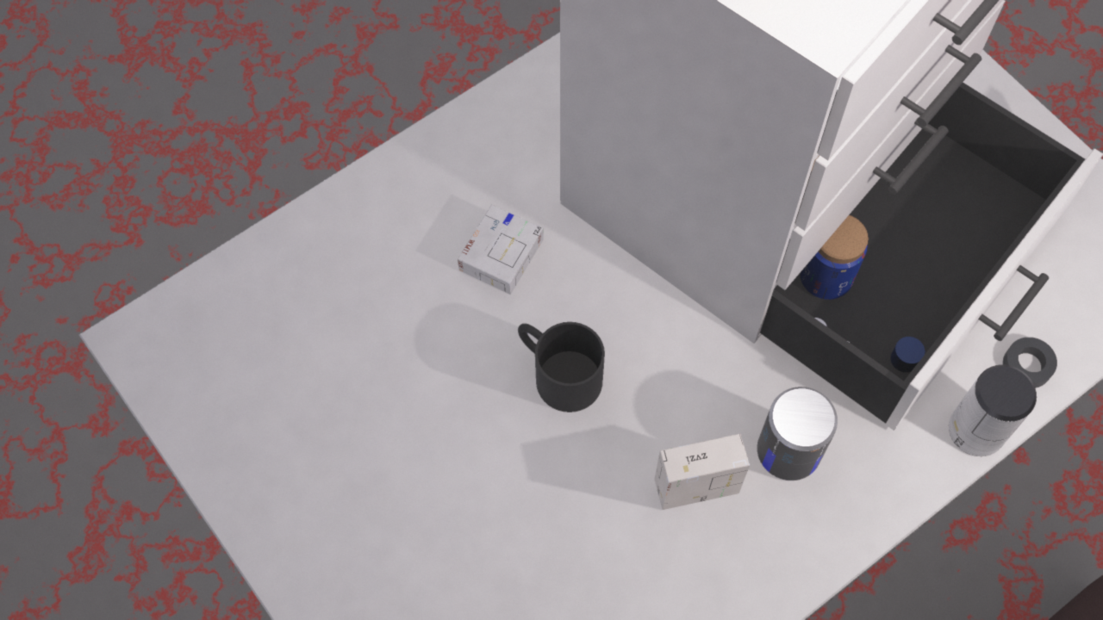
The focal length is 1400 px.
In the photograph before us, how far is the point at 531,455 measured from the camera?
160.5cm

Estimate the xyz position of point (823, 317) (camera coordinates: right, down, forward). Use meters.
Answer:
(0.324, 0.009, 1.666)

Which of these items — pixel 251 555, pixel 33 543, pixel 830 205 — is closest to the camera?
pixel 830 205

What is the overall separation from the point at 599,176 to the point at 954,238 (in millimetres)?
454

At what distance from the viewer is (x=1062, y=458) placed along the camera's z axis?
258.3 centimetres

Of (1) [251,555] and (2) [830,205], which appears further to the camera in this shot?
(1) [251,555]

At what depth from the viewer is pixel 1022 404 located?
4.915 feet

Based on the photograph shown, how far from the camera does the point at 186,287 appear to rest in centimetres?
169.9

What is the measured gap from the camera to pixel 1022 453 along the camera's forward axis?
258.8cm

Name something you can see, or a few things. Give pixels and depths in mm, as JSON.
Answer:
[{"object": "box", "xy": [701, 471], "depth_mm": 1492}, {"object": "can", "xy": [992, 410], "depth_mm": 1495}]

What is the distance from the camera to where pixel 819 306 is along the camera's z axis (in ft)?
5.487

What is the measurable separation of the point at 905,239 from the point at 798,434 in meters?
0.349

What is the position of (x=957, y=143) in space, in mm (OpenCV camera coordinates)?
(514, -211, 1768)

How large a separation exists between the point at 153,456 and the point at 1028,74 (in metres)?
1.937

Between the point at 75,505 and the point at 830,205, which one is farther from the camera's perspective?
the point at 75,505

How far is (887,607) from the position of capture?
8.095ft

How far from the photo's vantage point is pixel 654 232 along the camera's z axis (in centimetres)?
162.2

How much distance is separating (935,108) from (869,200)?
34.9 cm
